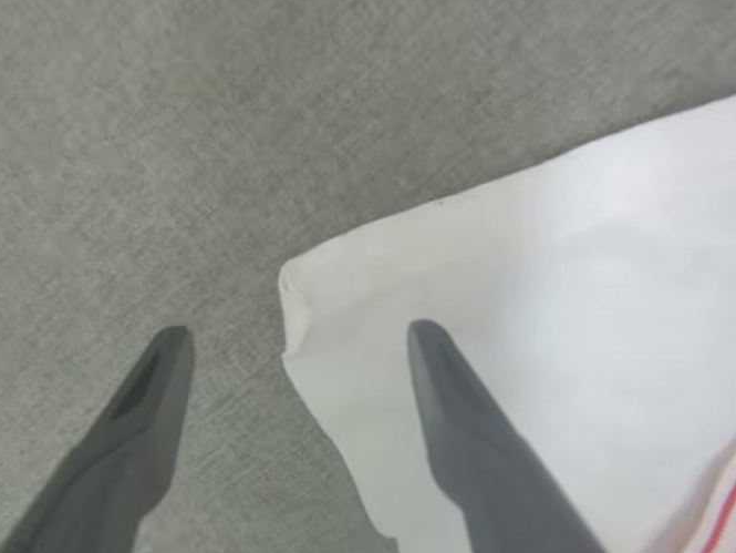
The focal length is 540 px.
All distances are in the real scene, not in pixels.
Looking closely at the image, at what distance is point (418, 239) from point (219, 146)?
0.054m

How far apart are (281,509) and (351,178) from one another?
0.090 meters

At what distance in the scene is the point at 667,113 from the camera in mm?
129

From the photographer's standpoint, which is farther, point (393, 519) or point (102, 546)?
point (393, 519)

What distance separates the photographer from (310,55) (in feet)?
0.432

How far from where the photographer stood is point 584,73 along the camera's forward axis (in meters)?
0.129

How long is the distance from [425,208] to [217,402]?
0.242 feet

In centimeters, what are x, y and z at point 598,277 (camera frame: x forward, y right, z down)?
(13.1, 5.3, 0.0)

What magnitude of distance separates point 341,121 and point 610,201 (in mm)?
65

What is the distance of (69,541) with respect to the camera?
0.060 metres

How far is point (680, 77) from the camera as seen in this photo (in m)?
0.128

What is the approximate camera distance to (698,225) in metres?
0.127

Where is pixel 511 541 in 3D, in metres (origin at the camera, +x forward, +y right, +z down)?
(0.067, 0.018, 0.033)

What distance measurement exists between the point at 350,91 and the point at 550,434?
0.317 feet

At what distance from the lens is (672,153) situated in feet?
0.411

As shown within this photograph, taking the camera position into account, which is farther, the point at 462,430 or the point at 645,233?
the point at 645,233

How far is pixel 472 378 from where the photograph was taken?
0.297ft

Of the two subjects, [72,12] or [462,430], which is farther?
[72,12]

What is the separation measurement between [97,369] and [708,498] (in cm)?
16.2

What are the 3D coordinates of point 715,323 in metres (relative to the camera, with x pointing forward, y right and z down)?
(0.131, 0.081, 0.011)

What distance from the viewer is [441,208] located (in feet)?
0.435
